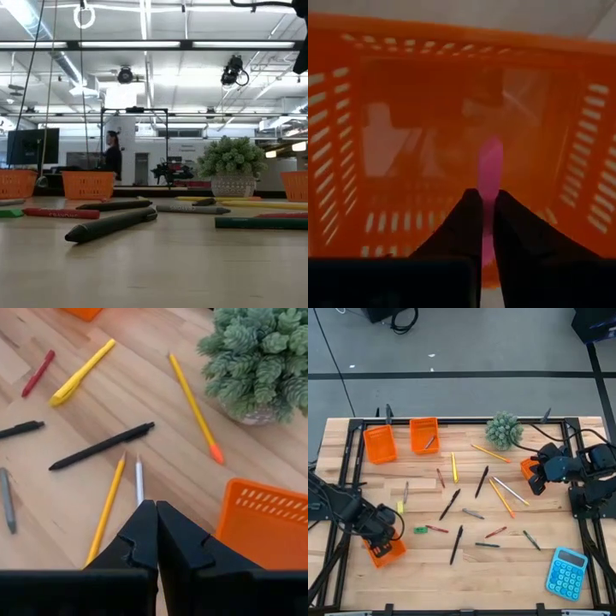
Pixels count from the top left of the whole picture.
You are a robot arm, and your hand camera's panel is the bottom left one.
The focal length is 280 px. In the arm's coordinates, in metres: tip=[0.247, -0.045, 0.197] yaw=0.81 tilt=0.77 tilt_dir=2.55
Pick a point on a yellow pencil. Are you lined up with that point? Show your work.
Yellow pencil: pixel (108, 507)
Going straight down, the gripper lands at: (173, 554)
Gap right in the picture: about -0.072 m
Gap up in the picture: about 0.053 m
Picture right, in the arm's axes = (cos(yaw), sin(yaw)) = (cos(0.81), sin(0.81)) = (0.689, 0.724)
Picture up, in the arm's axes = (-sin(yaw), cos(yaw)) = (-0.724, 0.689)
Move = gap right * picture right + gap up * picture up = -0.072 * (0.689, 0.724) + 0.053 * (-0.724, 0.689) = (-0.088, -0.016) m
New position = tip + move = (0.247, -0.045) + (-0.088, -0.016) = (0.159, -0.061) m
Distance to move = sqrt((-0.088)^2 + (-0.016)^2) = 0.089 m
Lined up (within 0.02 m)? 0.089 >= 0.02, so no
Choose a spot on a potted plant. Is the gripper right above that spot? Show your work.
Potted plant: pixel (280, 355)
Going straight down, the gripper lands at: (173, 554)
Gap right in the picture: about 0.105 m
Gap up in the picture: about 0.155 m
Picture right, in the arm's axes = (cos(yaw), sin(yaw)) = (cos(0.81), sin(0.81)) = (0.689, 0.724)
Picture up, in the arm's axes = (-sin(yaw), cos(yaw)) = (-0.724, 0.689)
Move = gap right * picture right + gap up * picture up = 0.105 * (0.689, 0.724) + 0.155 * (-0.724, 0.689) = (-0.040, 0.183) m
New position = tip + move = (0.247, -0.045) + (-0.040, 0.183) = (0.207, 0.138) m
Distance to move = sqrt((-0.040)^2 + 0.183^2) = 0.187 m
Lined up (within 0.02 m)? 0.187 >= 0.02, so no
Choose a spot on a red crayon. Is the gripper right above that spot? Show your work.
Red crayon: pixel (38, 373)
Going straight down, the gripper lands at: (173, 554)
Gap right in the picture: about -0.183 m
Gap up in the picture: about 0.257 m
Picture right, in the arm's axes = (cos(yaw), sin(yaw)) = (cos(0.81), sin(0.81)) = (0.689, 0.724)
Picture up, in the arm's axes = (-sin(yaw), cos(yaw)) = (-0.724, 0.689)
Move = gap right * picture right + gap up * picture up = -0.183 * (0.689, 0.724) + 0.257 * (-0.724, 0.689) = (-0.312, 0.045) m
New position = tip + move = (0.247, -0.045) + (-0.312, 0.045) = (-0.065, 0.000) m
Distance to move = sqrt((-0.312)^2 + 0.045^2) = 0.315 m
Lined up (within 0.02 m)? 0.315 >= 0.02, so no
